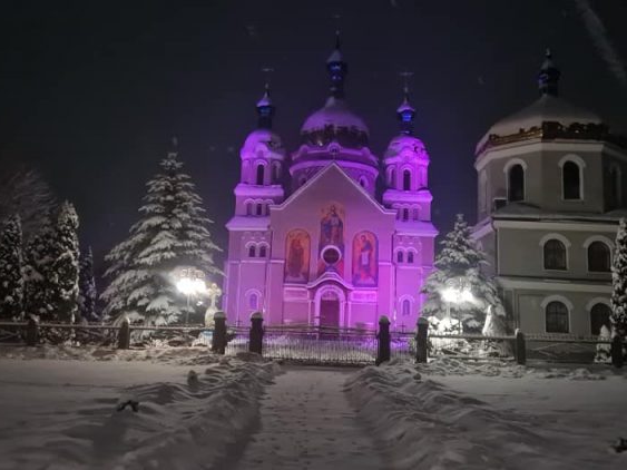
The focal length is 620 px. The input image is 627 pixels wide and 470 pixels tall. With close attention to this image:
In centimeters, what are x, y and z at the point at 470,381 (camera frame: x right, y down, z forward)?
(403, 376, 1573)

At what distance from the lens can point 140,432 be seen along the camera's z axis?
6955 millimetres

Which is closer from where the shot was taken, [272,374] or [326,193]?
[272,374]

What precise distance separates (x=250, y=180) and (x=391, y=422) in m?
41.6

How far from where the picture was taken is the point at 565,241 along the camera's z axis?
3037 cm

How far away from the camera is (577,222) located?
99.7 ft

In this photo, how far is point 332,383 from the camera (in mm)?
15643

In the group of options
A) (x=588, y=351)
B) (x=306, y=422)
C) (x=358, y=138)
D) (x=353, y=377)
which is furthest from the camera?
(x=358, y=138)

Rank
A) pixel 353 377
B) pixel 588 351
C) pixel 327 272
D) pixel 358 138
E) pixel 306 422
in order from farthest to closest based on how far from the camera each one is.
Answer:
1. pixel 358 138
2. pixel 327 272
3. pixel 588 351
4. pixel 353 377
5. pixel 306 422

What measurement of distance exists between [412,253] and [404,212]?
16.4 ft

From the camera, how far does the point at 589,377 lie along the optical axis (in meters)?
16.7

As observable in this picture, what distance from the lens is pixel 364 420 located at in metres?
9.64

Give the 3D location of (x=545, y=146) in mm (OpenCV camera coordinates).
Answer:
(12204, -4667, 32108)

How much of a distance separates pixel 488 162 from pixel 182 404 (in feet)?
92.9

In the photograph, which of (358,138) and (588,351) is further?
(358,138)

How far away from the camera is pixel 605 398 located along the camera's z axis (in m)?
12.3

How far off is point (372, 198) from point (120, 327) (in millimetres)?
24713

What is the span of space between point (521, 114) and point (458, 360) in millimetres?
18379

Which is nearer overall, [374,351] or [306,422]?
[306,422]

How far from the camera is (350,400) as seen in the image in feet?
40.5

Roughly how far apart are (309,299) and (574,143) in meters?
18.8

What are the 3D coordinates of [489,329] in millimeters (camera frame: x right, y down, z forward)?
(7973, 4263, 27728)

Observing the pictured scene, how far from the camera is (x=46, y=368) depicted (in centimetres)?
1543
